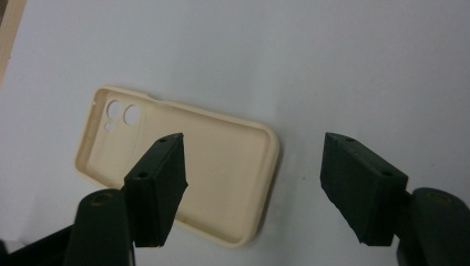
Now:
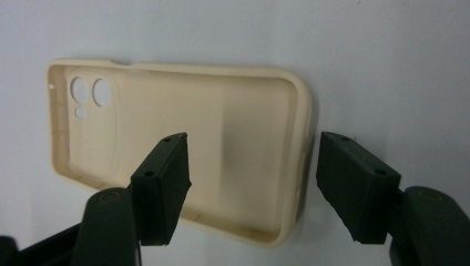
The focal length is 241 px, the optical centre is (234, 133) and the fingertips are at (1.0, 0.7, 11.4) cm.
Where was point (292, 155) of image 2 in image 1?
[260, 183]
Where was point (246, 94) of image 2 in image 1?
[237, 136]
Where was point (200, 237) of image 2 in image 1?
[182, 238]
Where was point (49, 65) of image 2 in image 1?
[98, 88]
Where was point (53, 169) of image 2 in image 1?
[74, 165]
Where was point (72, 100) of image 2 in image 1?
[105, 116]
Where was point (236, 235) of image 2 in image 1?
[211, 236]
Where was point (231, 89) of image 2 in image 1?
[228, 131]
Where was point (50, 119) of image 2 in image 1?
[85, 126]
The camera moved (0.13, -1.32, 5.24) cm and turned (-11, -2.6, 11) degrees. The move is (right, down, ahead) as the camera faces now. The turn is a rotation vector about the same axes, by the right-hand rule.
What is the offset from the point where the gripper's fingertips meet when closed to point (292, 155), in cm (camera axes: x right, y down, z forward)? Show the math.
Match in image 1: (260, 183)
Lens distortion: small
Corrected for the turn = (260, 183) rotated by (11, 2.6, -11) degrees = (275, 130)
Disparity in y = 130 - 155 = -25 px
Pixels from centre = 130 - 133 = -3 px
Depth = (focal length * move down - pixels from centre * move ahead) / disparity = (241 * (-1.32) - (-3) * 5.24) / (-25) = (-318.12 - (-15.72)) / (-25) = -302.4 / (-25) = 12.1 cm
Right of the camera = (x - centre x) * depth / focal length = (292 - 234) * 12.1 / 241 = 2.9 cm
Down from the camera = (y - centre y) * depth / focal length = (155 - 133) * 12.1 / 241 = 1.1 cm
From the fingertips = (right, down, depth) - fingertips = (2.9, 1.1, 12.1) - (1.0, 0.7, 11.4) = (1.9, 0.4, 0.7) cm
Would the fingertips close on that exact spot? maybe
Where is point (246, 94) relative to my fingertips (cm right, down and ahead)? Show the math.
Match in image 1: (237, 136)
Lens distortion: small
Corrected for the turn = (237, 136) rotated by (11, 2.6, -11) degrees = (244, 88)
Disparity in y = 88 - 94 = -6 px, too small to triangulate
Depth: about 11.9 cm
Right of the camera = (x - centre x) * depth / focal length = (246 - 234) * 11.9 / 241 = 0.6 cm
Down from the camera = (y - centre y) * depth / focal length = (94 - 133) * 11.9 / 241 = -1.9 cm
From the fingertips = (right, down, depth) - fingertips = (0.6, -1.9, 11.9) - (1.0, 0.7, 11.4) = (-0.4, -2.6, 0.5) cm
Would the fingertips close on that exact spot? no
